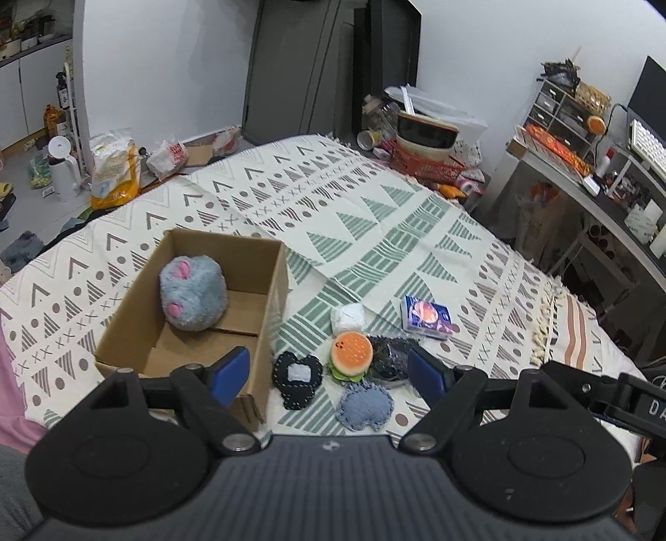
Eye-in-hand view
the patterned bedspread located at <375, 233> minus the cardboard box located at <275, 291> depth - 23.4 centimeters
the burger toy located at <351, 351> depth from viewpoint - 34.4 centimeters
the surface at <351, 70> depth from viewpoint - 75.4 centimeters
viewer distance to the grey plush located at <194, 294> - 31.7 centimeters
the surface at <485, 80> depth estimate - 80.5 centimeters
the surface at <461, 243> camera distance - 57.7 centimeters
